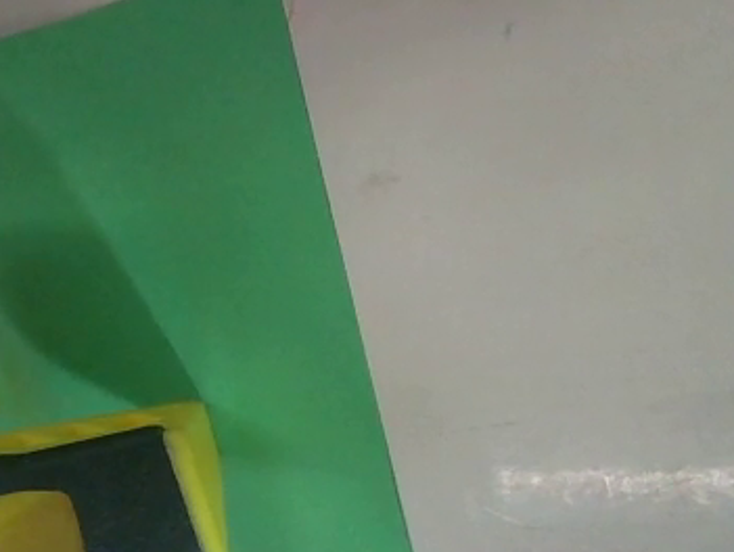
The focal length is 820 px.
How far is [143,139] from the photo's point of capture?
18.1 centimetres

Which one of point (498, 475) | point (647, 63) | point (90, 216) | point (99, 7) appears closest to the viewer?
point (647, 63)

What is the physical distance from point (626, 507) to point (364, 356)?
5.5 centimetres

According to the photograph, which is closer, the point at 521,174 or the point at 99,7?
the point at 521,174

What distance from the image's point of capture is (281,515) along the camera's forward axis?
0.186 metres

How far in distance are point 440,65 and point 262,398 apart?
84mm

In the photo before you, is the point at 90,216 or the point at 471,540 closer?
the point at 471,540

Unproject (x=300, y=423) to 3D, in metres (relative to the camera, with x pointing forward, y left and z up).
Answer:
(0.175, 0.013, -0.031)

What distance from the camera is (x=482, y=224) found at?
13.6 cm

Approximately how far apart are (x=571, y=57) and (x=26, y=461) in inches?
4.24

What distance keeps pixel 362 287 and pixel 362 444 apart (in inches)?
1.30

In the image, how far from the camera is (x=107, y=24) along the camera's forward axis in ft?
0.584

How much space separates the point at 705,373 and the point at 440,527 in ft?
0.209

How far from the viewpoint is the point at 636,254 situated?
12.0 cm

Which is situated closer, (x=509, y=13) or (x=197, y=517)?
(x=509, y=13)

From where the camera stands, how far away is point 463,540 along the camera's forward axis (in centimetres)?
15.6

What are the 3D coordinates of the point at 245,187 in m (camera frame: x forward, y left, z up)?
(0.166, 0.024, 0.018)

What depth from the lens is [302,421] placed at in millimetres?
174

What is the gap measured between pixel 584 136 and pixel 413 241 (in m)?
0.038

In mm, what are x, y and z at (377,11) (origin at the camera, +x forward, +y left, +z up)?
(137, -2, 44)

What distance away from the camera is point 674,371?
122 mm

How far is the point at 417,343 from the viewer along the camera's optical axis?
151mm

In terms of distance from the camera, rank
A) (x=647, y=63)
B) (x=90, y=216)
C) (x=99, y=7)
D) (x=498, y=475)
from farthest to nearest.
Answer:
(x=90, y=216), (x=99, y=7), (x=498, y=475), (x=647, y=63)
